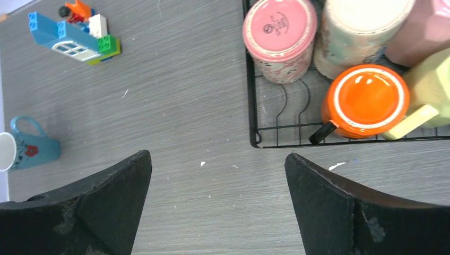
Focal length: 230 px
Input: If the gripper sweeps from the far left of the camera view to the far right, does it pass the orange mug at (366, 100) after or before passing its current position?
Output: after
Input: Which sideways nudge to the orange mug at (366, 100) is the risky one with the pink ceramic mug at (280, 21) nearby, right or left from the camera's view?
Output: left
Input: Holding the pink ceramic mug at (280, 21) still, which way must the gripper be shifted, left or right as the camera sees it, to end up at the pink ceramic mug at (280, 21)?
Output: right
